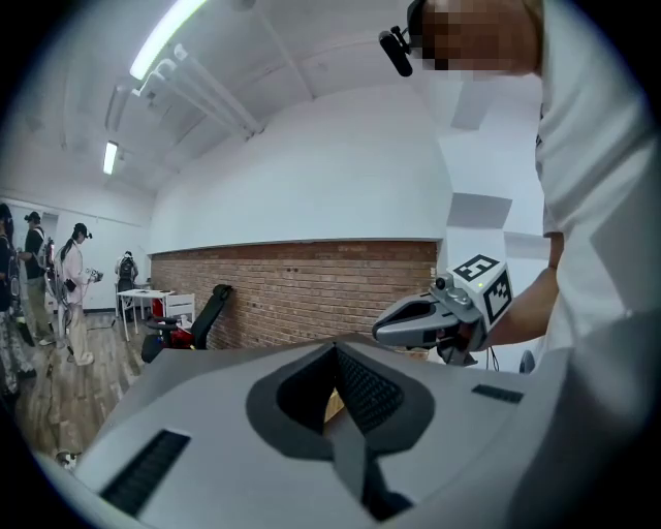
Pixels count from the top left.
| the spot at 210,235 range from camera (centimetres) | 150 |
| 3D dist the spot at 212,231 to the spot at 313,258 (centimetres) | 127 |
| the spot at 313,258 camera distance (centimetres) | 125 |
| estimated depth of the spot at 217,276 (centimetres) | 160 |
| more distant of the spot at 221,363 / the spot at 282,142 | spot at 282,142 |
